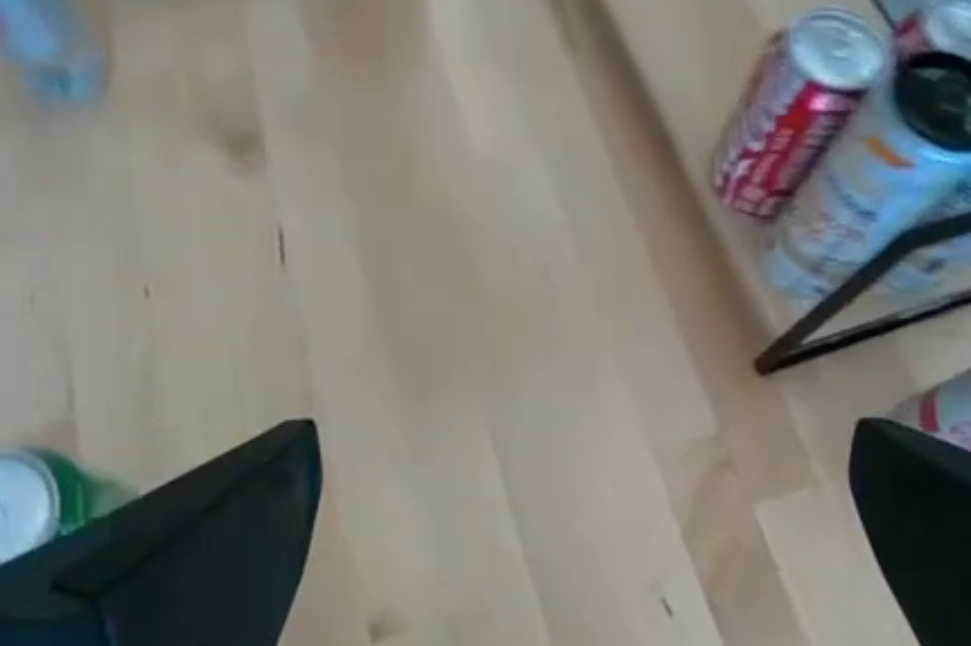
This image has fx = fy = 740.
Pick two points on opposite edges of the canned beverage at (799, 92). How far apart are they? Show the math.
Physical span: about 12.6 cm
Edge pixels: (721, 198), (857, 15)
Apparent span = sqrt((857 - 721)^2 + (198 - 15)^2) = 228 px
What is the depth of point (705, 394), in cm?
47.3
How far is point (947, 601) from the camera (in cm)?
8.7
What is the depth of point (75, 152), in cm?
50.8
